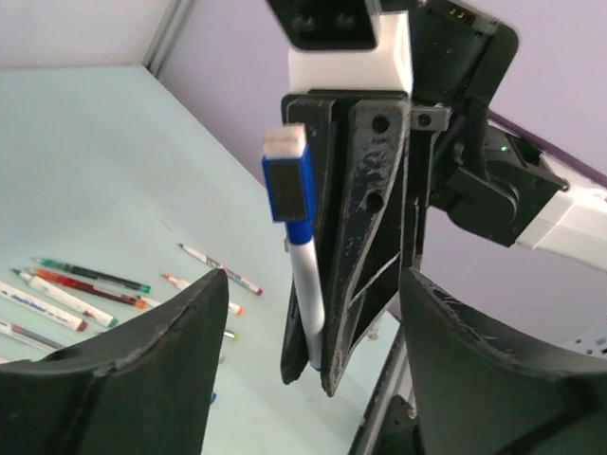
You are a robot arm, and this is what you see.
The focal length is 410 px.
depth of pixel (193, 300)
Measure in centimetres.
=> 11 cm
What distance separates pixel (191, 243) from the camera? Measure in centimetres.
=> 58 cm
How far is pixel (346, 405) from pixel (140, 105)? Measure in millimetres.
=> 591 mm
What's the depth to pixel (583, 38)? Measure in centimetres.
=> 55 cm
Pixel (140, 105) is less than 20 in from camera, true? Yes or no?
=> no
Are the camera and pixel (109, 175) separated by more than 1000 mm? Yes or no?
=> no
